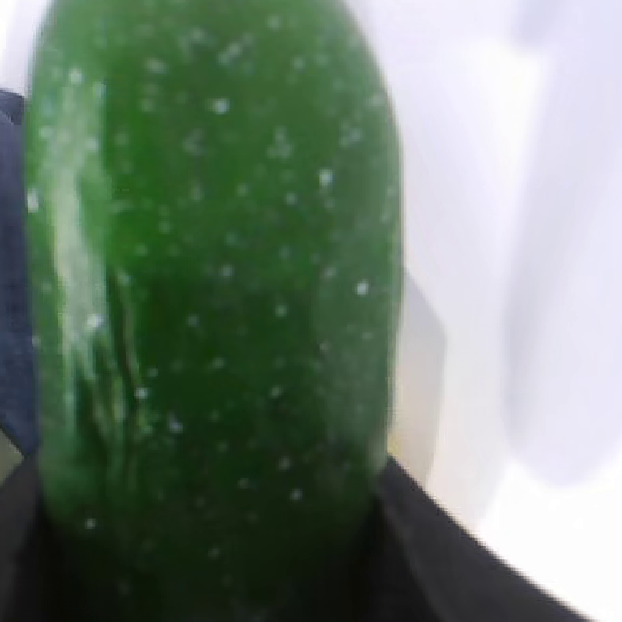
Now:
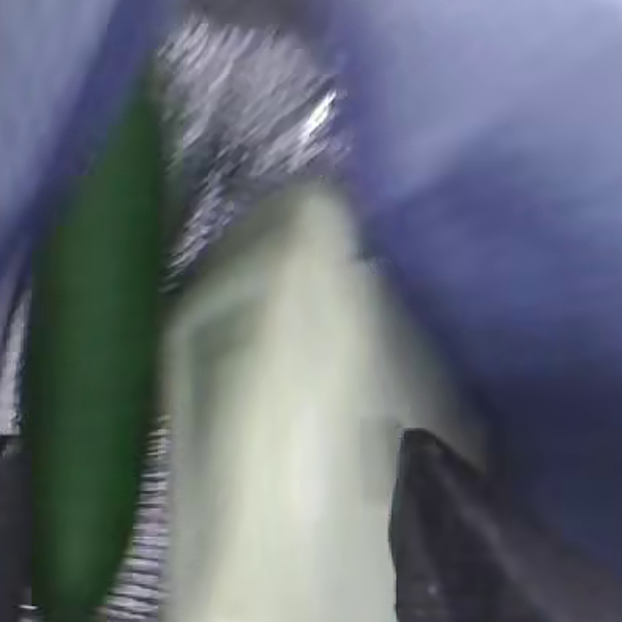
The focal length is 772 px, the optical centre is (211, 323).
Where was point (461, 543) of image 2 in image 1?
on the gripper
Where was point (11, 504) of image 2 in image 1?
on the gripper
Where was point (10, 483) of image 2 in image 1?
on the gripper
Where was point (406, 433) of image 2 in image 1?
on the gripper
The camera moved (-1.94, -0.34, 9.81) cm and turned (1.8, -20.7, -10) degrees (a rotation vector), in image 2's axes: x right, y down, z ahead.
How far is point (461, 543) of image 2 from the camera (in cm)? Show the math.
Match in image 1: it moves with the camera, so can't triangulate
Depth by eye ≈ 9.0 cm
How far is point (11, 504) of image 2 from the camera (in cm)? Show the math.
Match in image 1: it moves with the camera, so can't triangulate
Depth by eye ≈ 10.7 cm
